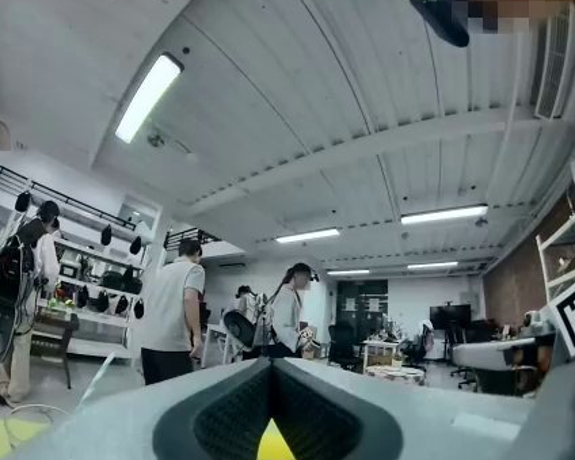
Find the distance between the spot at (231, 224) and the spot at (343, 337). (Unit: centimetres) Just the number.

332.1

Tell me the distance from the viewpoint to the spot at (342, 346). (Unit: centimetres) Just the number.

338.0

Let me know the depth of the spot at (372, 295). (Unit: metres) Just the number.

5.071

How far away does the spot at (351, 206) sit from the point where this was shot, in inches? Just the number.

135.4

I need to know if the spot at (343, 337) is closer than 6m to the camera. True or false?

true

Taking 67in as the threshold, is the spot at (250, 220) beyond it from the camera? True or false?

true

